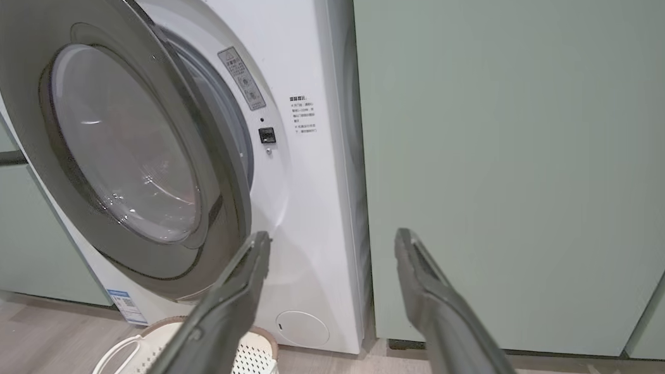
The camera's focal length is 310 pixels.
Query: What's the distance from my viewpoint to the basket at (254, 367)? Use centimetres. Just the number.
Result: 58.2
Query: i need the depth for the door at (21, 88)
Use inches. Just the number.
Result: 17.2
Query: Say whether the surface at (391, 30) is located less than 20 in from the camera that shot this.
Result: yes
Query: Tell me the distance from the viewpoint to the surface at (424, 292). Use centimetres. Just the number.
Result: 8.1
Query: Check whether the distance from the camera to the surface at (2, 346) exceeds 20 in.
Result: yes
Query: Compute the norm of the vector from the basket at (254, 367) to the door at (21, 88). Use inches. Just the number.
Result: 23.8
